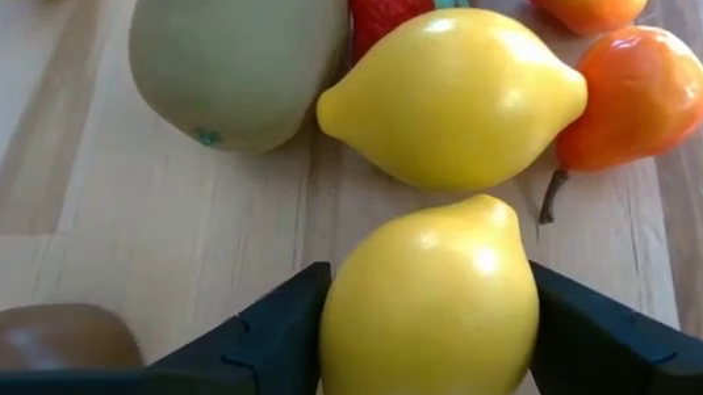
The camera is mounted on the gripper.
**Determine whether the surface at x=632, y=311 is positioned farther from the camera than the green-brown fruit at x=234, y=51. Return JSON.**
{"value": false}

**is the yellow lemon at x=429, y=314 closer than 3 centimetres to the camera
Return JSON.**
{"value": false}

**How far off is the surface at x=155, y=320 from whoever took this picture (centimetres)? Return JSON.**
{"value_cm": 12.6}

